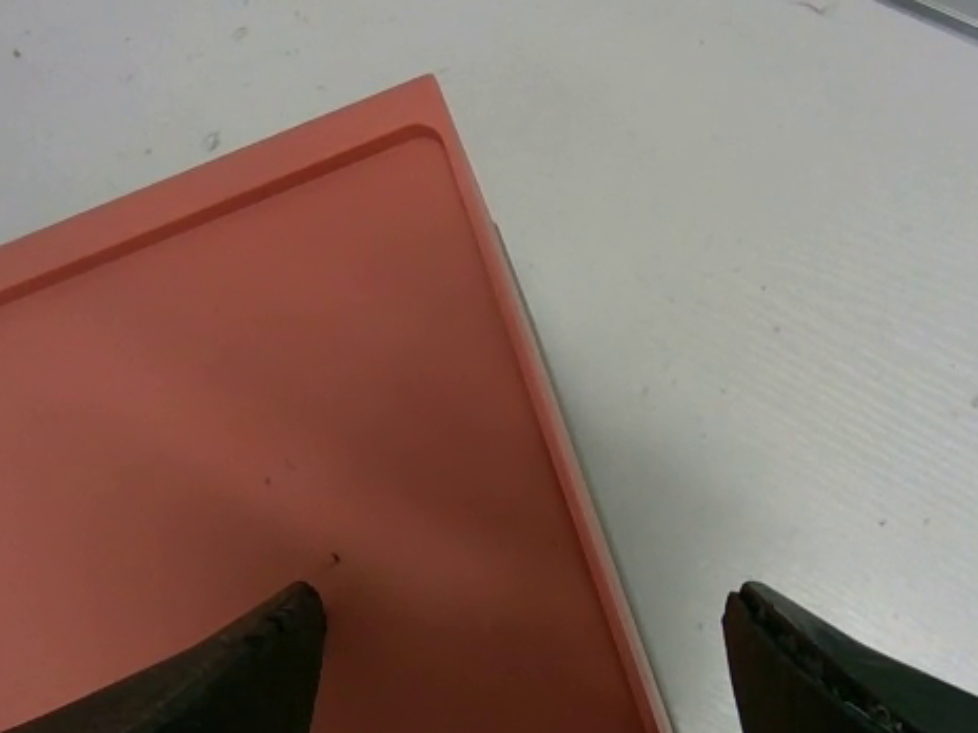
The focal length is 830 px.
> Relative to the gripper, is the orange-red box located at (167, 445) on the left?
Yes.
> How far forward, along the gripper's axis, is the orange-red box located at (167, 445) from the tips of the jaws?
About 27 millimetres.
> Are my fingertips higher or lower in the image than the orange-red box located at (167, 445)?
Lower.
